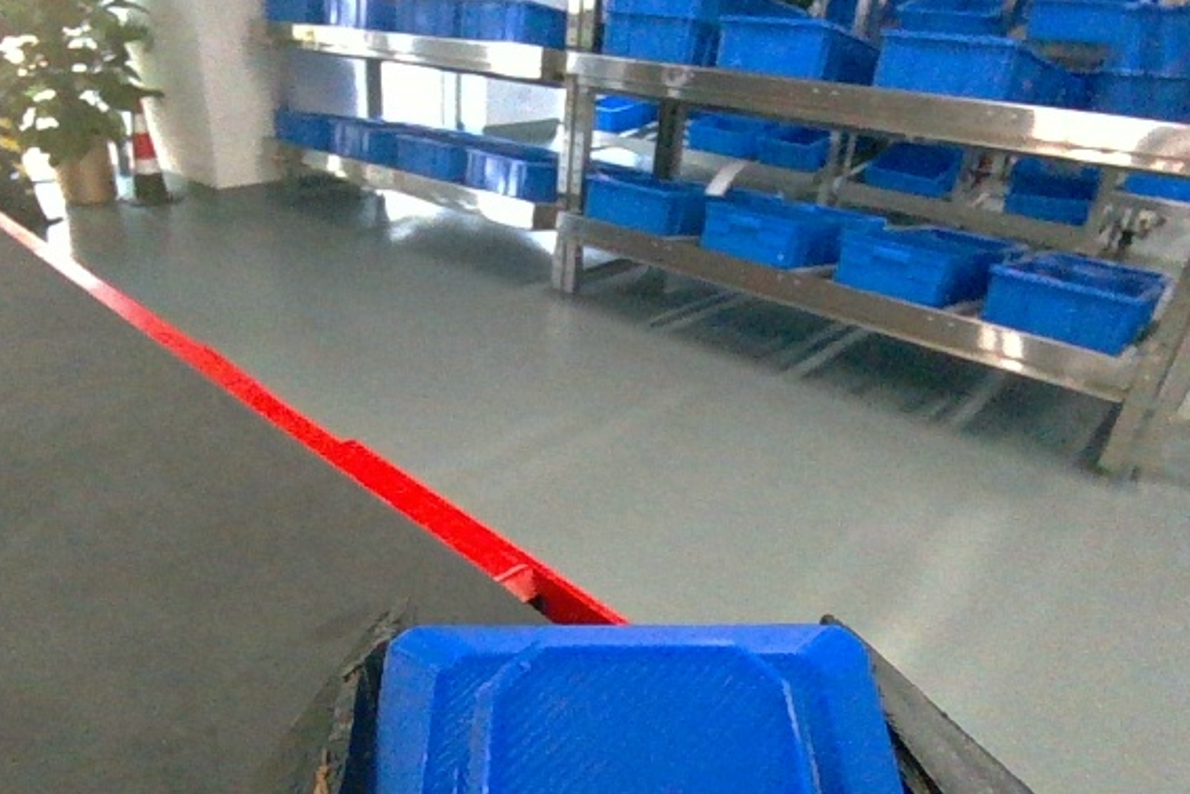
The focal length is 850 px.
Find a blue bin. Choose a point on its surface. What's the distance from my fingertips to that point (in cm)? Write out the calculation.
Where the fingertips would meet: pixel (607, 656), depth ~ 10.0 cm
Blue bin: pixel (611, 788), depth ~ 6.6 cm
Ahead = object depth - fingertip depth = 6.6 - 10.0 = -3.4 cm
Right of the fingertips ~ -0.3 cm
Down from the fingertips ~ 0.3 cm
Straight-line distance = sqrt(ahead**2 + right**2 + down**2) = sqrt((-3.4)**2 + (-0.3)**2 + 0.3**2) = 3.4 cm
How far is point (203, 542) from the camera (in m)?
0.588
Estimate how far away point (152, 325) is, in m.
0.926
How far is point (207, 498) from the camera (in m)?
0.638
